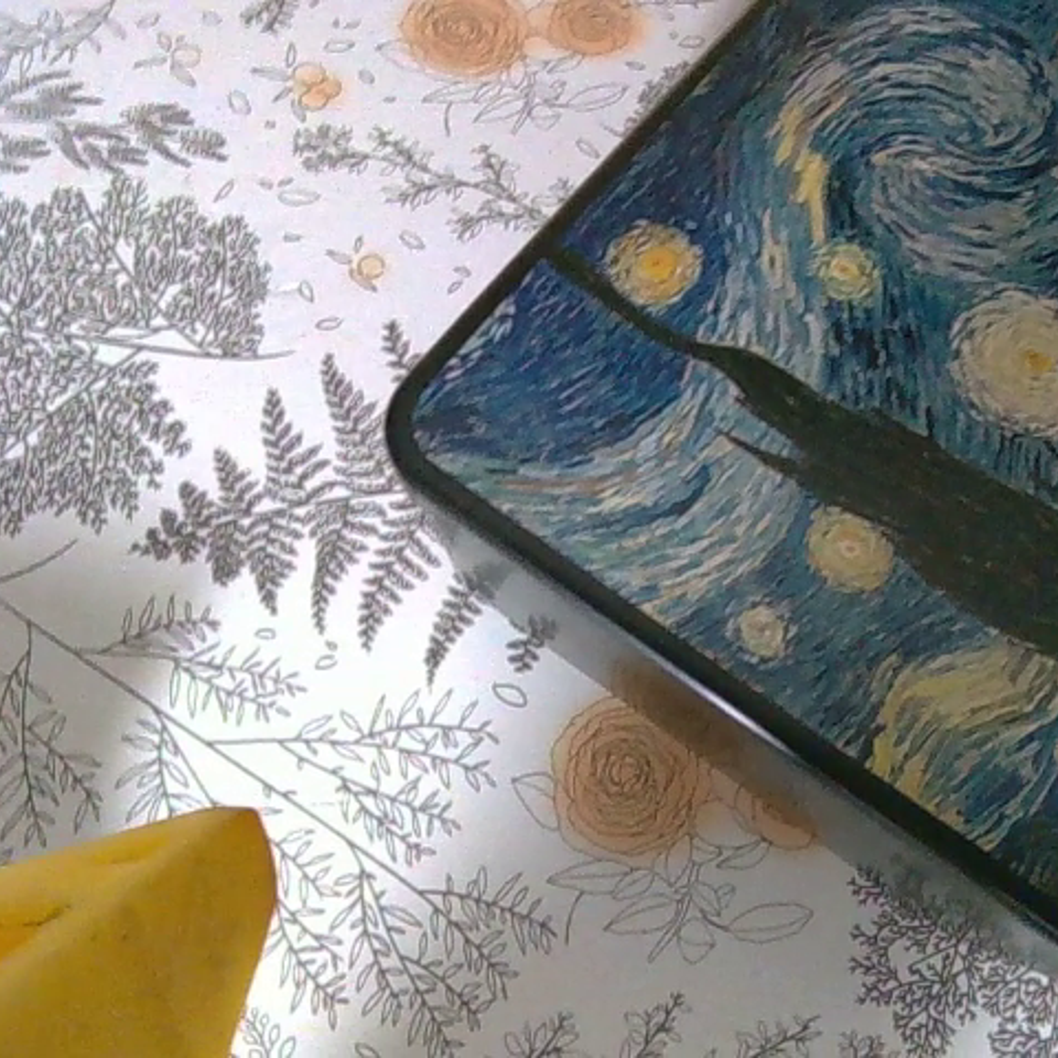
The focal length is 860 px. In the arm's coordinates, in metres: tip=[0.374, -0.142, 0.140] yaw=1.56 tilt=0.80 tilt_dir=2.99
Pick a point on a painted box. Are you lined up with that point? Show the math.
Painted box: at (933, 441)
Where the gripper would land if lowered straight down: (596, 838)
Offset right in the picture ≈ 0.054 m
Offset up in the picture ≈ 0.068 m
Picture right, in the arm's axes = (cos(yaw), sin(yaw)) = (cos(1.56), sin(1.56)) = (0.011, 1.000)
Picture up, in the arm's axes = (-sin(yaw), cos(yaw)) = (-1.000, 0.011)
Move = offset right × picture right + offset up × picture up = 0.054 × (0.011, 1.000) + 0.068 × (-1.000, 0.011) = (-0.067, 0.055) m
New position = tip + move = (0.374, -0.142) + (-0.067, 0.055) = (0.307, -0.087) m
Length of the move = √((-0.067)² + 0.055²) = 0.087 m
Lined up (within 0.02 m)? 0.087 ≥ 0.02, so no
